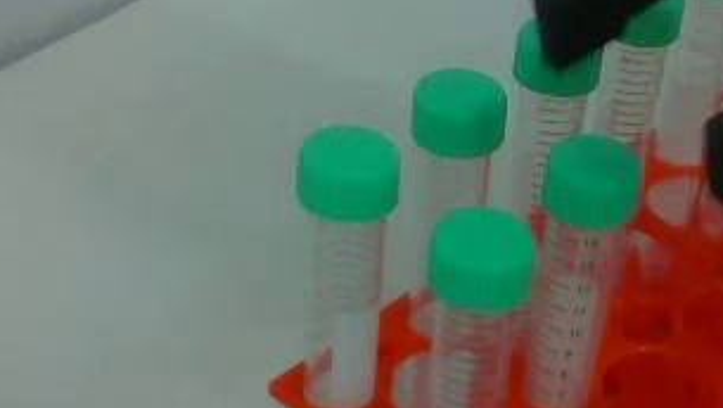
Operator: the round green cap at pixel (349,164) how wide
Give it in millimetres. Answer in JSON.
Robot: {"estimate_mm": 19}
